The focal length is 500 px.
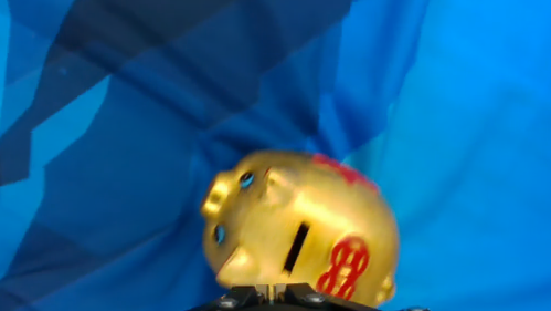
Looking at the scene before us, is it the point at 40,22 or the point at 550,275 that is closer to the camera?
the point at 40,22

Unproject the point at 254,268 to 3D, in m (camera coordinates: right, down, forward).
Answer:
(-0.015, 0.079, 0.349)

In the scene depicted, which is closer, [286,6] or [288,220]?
[288,220]

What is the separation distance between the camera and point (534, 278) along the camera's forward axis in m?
0.489

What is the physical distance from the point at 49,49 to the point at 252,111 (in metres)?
0.179

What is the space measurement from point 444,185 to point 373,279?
16.0cm

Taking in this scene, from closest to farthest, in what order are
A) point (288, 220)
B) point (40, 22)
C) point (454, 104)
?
point (288, 220) < point (40, 22) < point (454, 104)

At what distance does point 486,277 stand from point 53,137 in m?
0.420

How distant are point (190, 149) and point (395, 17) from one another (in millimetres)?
219

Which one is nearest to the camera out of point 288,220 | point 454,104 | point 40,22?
point 288,220

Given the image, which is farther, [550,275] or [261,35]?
[550,275]

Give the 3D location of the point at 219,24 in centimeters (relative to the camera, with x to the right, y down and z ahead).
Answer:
(-4.9, -11.4, 43.7)

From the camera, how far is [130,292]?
0.445 metres

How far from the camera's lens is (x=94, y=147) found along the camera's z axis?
1.424 feet

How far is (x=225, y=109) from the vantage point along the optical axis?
442mm

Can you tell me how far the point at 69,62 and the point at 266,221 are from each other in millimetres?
225

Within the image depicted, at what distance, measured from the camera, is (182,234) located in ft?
1.466

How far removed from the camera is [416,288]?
0.476 m

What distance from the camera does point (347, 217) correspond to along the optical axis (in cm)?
35.1

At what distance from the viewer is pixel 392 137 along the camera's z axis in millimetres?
463

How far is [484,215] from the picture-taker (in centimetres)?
47.9

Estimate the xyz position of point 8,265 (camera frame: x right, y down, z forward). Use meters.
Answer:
(-0.229, 0.094, 0.429)

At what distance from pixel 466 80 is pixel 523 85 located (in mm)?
57
